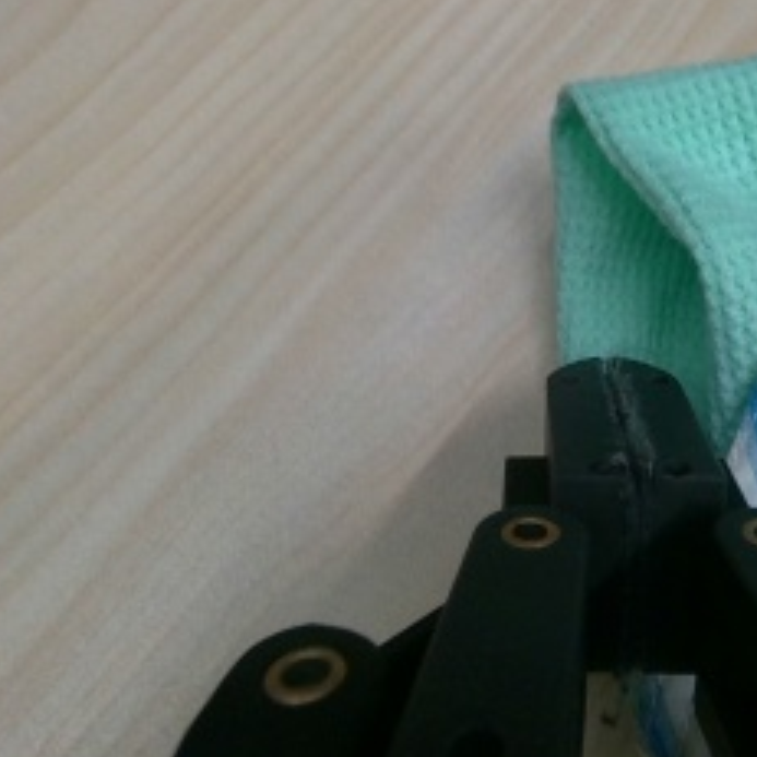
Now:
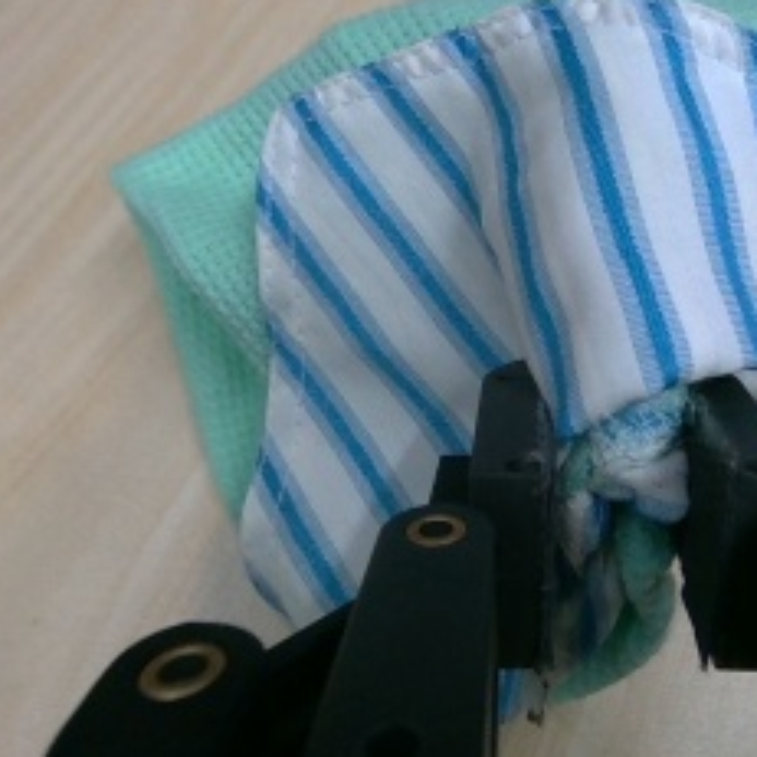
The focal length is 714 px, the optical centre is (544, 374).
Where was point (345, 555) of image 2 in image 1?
out of view
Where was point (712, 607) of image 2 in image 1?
on the gripper
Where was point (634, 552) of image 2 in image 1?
moved
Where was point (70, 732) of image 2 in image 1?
on the gripper
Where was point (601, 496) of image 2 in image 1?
moved
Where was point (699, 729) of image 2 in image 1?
out of view
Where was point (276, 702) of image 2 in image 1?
on the gripper
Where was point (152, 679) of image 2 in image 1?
on the gripper
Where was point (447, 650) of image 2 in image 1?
on the gripper
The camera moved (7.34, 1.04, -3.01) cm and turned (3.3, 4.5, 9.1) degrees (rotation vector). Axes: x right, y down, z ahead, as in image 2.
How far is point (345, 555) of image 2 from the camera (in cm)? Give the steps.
Match in image 1: out of view, so can't triangulate
Estimated depth ≈ 11.0 cm
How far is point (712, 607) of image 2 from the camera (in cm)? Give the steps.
Match in image 1: it moves with the camera, so can't triangulate
Estimated depth ≈ 7.9 cm
